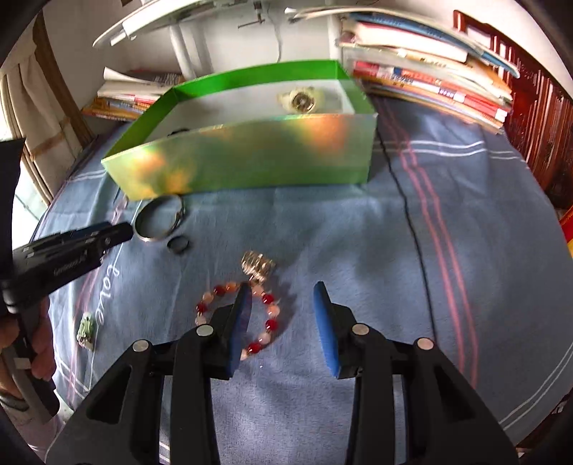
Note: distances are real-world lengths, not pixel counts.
Point <236, 107> lies at a distance from point <414, 179> of about 11.3 in.
The depth of point <236, 107> is 12.3 in.
From where the picture was taken, point <467, 194> is about 6.8 in away.
Looking through the camera, point <251, 180> is about 7.9 in away.
Point <414, 179> sits 7.5 in from the camera.
The range from the camera to point <422, 323> is 4.7 in.
The actual distance between point <314, 193> and point <467, 194> is close to 6.7 in.
